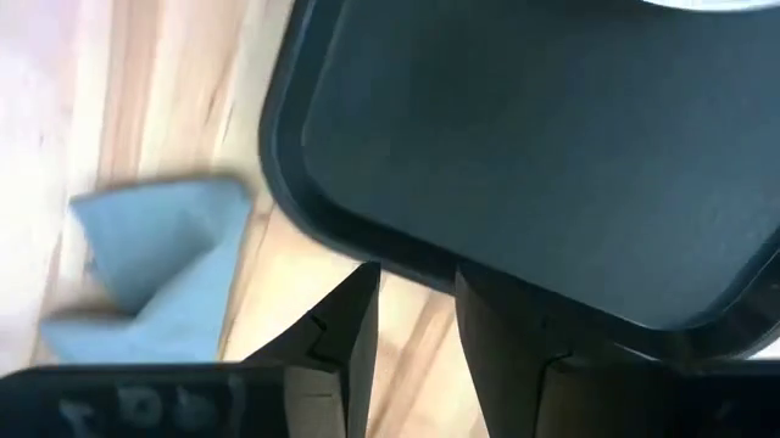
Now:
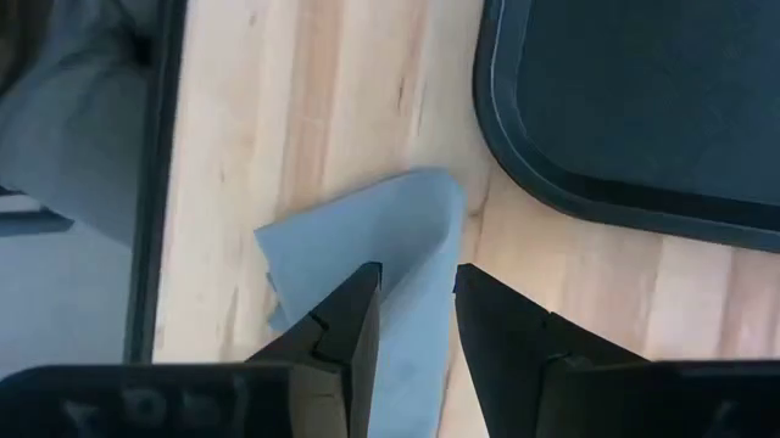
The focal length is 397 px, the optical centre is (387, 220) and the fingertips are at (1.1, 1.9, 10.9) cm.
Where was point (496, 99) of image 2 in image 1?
[278, 140]
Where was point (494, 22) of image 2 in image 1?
[283, 81]
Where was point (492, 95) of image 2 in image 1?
[274, 137]
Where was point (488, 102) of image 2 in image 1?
[269, 142]
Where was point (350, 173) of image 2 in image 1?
[162, 162]
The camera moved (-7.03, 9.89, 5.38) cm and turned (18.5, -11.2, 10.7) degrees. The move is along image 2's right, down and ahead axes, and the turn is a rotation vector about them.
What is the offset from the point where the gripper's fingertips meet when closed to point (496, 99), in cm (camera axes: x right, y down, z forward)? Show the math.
Match in image 1: (278, 140)
Lens distortion: small
Without the rotation = (278, 140) rotated by (-18.5, 11.2, -10.7) degrees = (358, 283)
Shift in y = 283 - 99 = 184 px
Pixels from centre = 283 - 220 = 63 px
Depth = (focal length * move down - pixels from centre * move ahead) / shift = (397 * 9.89 - 63 * 5.38) / 184 = (3926.33 - 338.94) / 184 = 3587.39 / 184 = 19.5 cm
Right of the camera = (x - centre x) * depth / focal length = (496 - 387) * 19.5 / 397 = 5.4 cm
Down from the camera = (y - centre y) * depth / focal length = (99 - 220) * 19.5 / 397 = -5.9 cm
From the fingertips = (right, down, depth) - fingertips = (5.4, -5.9, 19.5) - (1.1, 1.9, 10.9) = (4.3, -7.8, 8.6) cm
Would closing now pinch that exact spot? no
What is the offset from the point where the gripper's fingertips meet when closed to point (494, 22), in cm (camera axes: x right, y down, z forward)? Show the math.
Match in image 1: (283, 81)
Lens distortion: small
Without the rotation = (283, 81) rotated by (-18.5, 11.2, -10.7) degrees = (356, 229)
Shift in y = 229 - 22 = 207 px
Pixels from centre = 229 - 220 = 9 px
Depth = (focal length * move down - pixels from centre * move ahead) / shift = (397 * 9.89 - 9 * 5.38) / 207 = (3926.33 - 48.42) / 207 = 3877.91 / 207 = 18.7 cm
Right of the camera = (x - centre x) * depth / focal length = (494 - 387) * 18.7 / 397 = 5.0 cm
Down from the camera = (y - centre y) * depth / focal length = (22 - 220) * 18.7 / 397 = -9.3 cm
From the fingertips = (right, down, depth) - fingertips = (5.0, -9.3, 18.7) - (1.1, 1.9, 10.9) = (3.9, -11.2, 7.8) cm
Would closing now pinch that exact spot? no
